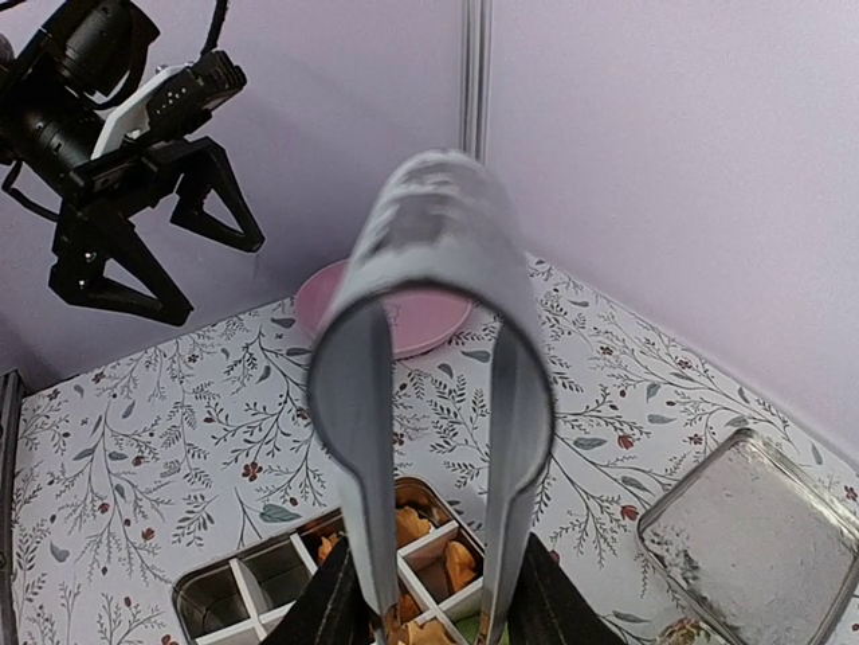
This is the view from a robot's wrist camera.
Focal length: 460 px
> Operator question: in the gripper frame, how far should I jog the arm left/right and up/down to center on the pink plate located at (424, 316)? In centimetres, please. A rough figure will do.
The in-plane displacement from the gripper axis to the pink plate located at (424, 316) amounts to 1 cm left and 13 cm down.
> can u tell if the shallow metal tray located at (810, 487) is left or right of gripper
Aligning the TCP with the shallow metal tray located at (810, 487) requires a shift to the right.
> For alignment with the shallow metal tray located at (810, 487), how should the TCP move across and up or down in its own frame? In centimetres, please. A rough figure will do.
To line the gripper up with the shallow metal tray located at (810, 487) in its own frame, it should move 35 cm right and 18 cm down.
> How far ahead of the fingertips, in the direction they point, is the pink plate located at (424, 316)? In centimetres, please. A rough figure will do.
The forward offset of the pink plate located at (424, 316) from the gripper's fingertips along the gripper's pointing direction is 40 cm.
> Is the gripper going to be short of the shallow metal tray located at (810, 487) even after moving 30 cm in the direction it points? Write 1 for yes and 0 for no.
0
